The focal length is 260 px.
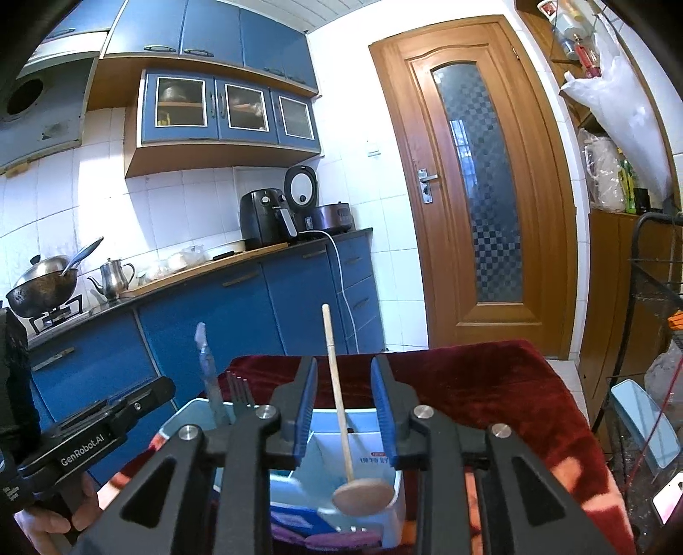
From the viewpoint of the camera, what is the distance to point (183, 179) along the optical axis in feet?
3.404

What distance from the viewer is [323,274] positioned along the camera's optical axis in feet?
3.790

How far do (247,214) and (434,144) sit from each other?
97.4cm

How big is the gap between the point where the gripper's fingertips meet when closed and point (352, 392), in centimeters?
25.3

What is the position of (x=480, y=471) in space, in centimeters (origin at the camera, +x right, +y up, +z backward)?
(4.4, -5.5, -6.0)

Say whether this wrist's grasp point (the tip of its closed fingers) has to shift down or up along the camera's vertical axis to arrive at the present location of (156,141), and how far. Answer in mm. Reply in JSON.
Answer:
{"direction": "up", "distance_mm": 614}

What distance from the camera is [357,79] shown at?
1154mm

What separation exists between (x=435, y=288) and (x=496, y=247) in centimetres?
39.9

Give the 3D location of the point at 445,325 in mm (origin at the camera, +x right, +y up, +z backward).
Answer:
(569, -161, -1368)

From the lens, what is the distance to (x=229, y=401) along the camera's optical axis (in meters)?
0.371

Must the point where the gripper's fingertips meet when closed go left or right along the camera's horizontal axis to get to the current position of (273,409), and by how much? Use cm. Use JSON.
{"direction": "left", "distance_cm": 2.3}

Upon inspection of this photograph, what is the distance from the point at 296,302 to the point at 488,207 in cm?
99.2

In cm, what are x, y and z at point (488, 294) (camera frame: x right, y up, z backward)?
(75.5, 0.9, -119.8)

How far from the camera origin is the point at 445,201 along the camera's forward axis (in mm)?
1163

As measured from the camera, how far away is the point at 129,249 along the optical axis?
0.846 meters

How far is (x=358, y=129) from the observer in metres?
1.283

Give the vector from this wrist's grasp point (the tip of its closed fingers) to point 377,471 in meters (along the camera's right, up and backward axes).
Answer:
(0.026, -0.100, -0.041)

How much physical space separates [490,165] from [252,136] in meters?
1.137

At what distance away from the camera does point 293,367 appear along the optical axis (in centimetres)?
45.6

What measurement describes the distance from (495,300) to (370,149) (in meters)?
1.057

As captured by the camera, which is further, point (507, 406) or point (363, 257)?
point (363, 257)

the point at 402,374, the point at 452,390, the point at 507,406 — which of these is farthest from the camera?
the point at 402,374

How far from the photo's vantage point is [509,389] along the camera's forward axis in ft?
0.882

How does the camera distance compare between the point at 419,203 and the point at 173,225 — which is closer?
the point at 173,225

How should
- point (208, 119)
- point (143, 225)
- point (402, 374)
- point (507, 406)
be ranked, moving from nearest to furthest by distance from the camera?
1. point (507, 406)
2. point (402, 374)
3. point (208, 119)
4. point (143, 225)

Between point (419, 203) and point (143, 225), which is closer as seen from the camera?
point (143, 225)

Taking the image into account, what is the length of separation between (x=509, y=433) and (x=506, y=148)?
4.374 feet
